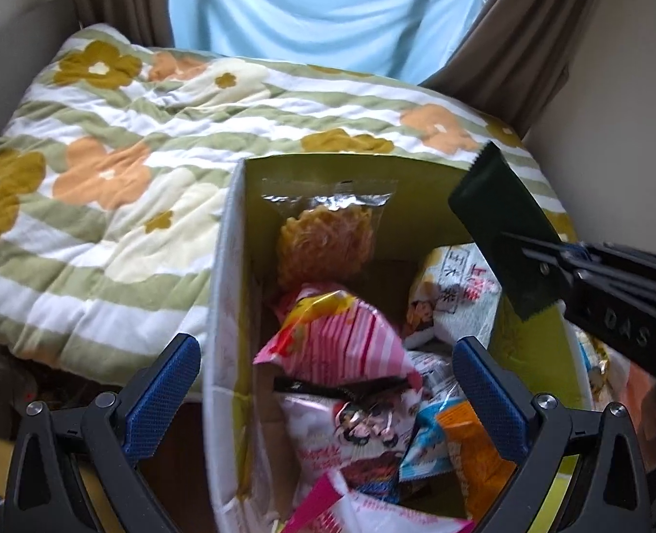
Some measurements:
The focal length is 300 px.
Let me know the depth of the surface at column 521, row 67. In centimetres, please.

94.9 cm

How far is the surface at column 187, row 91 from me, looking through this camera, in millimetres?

732 mm

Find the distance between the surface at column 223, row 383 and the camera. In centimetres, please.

13.9 cm

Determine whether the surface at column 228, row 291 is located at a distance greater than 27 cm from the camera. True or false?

false

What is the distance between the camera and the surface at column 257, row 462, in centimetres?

19.6 cm

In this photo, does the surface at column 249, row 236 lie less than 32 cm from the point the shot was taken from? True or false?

true

